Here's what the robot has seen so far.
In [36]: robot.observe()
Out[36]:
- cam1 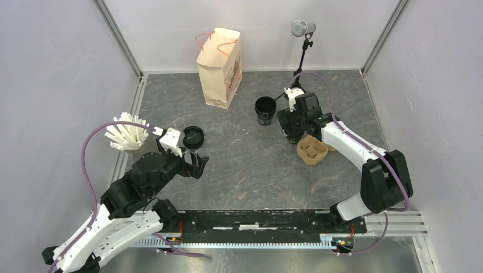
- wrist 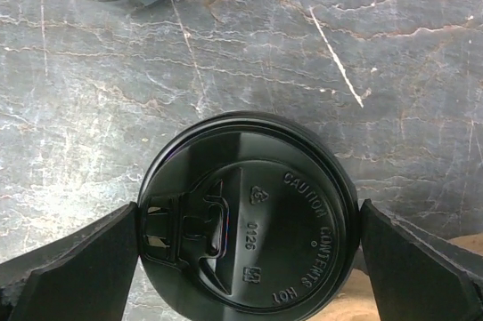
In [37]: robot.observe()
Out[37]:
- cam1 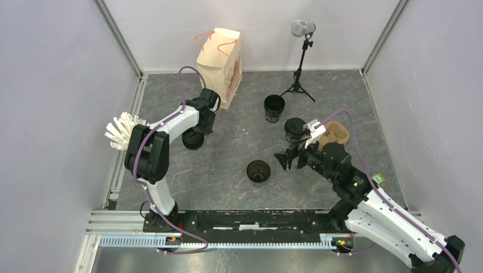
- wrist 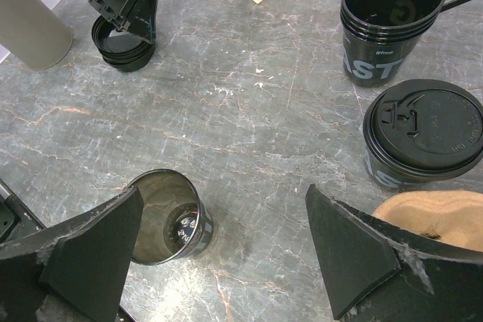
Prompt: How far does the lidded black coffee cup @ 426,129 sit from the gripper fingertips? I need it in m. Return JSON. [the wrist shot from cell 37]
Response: {"value_m": 0.18}

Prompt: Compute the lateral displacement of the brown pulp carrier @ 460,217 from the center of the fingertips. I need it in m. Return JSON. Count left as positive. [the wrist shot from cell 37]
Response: {"left_m": -0.19}

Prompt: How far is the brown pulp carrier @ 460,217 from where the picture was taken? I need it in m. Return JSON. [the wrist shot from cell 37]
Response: {"value_m": 0.23}

